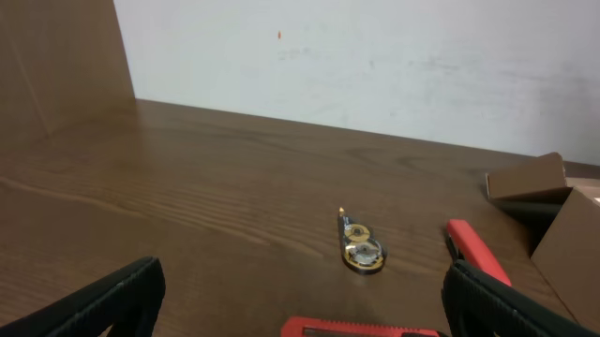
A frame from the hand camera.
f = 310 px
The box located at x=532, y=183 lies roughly 357 mm from the fingertips.
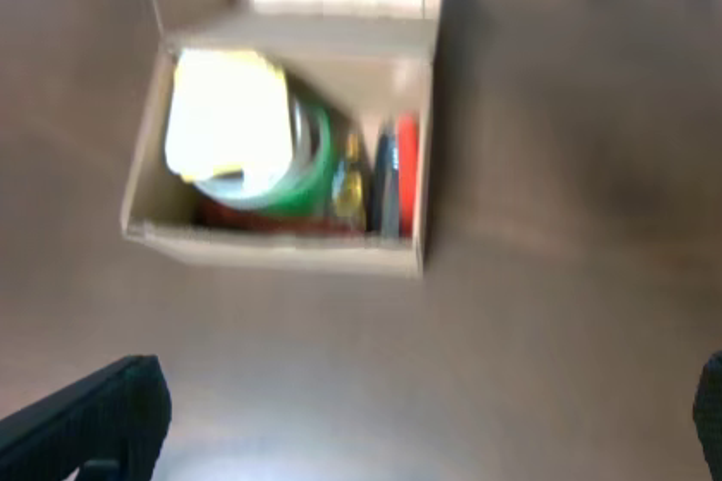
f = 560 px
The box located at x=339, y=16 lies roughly 449 mm from the fingertips.
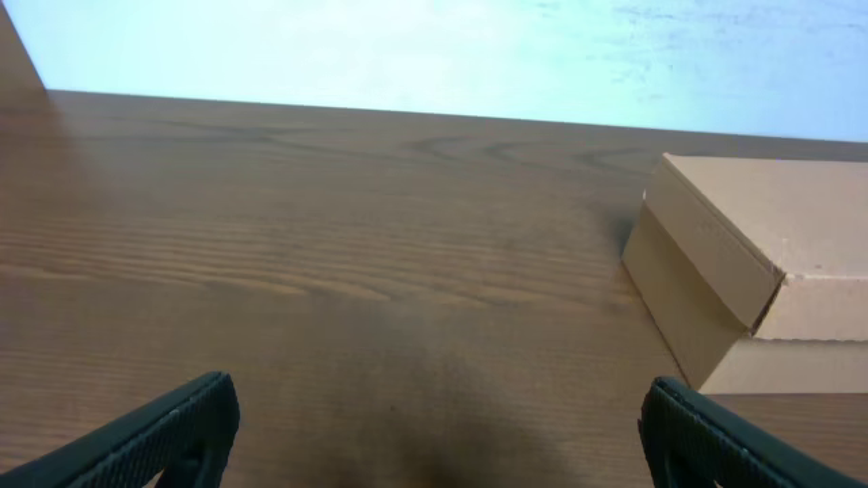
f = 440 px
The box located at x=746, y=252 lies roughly 213 mm from the fingertips.
